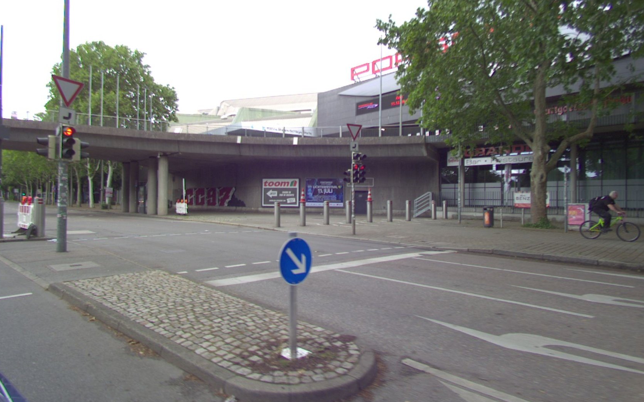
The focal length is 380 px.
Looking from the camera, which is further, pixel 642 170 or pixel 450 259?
pixel 642 170

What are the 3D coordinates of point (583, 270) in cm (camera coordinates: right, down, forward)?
(586, 151, 895)

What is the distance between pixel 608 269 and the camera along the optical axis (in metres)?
9.51

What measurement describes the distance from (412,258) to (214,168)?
1435 inches

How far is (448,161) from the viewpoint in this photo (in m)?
30.3

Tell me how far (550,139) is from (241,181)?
89.9ft

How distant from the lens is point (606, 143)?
25800mm

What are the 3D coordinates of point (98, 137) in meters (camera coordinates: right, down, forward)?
(-17.22, -4.76, 28.57)

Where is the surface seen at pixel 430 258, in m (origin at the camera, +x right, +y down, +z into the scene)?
(2.78, 1.44, 10.03)

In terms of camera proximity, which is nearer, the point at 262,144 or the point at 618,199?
the point at 618,199

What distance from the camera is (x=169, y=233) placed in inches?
644

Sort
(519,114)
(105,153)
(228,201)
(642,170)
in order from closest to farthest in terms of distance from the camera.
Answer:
(519,114)
(642,170)
(105,153)
(228,201)

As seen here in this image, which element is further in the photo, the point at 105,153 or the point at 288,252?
the point at 105,153

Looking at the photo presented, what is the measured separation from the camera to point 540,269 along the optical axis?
8.90m

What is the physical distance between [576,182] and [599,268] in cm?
1938

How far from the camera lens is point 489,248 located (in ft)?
39.7

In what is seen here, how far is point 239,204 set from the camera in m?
39.1

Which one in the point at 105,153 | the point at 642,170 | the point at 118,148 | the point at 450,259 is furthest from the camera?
the point at 105,153

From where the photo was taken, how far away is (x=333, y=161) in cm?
3515

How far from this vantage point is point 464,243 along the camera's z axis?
45.6ft

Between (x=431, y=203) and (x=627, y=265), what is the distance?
20288 mm

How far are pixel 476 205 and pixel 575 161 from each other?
6.60 metres

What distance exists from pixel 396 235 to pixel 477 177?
18.8 metres
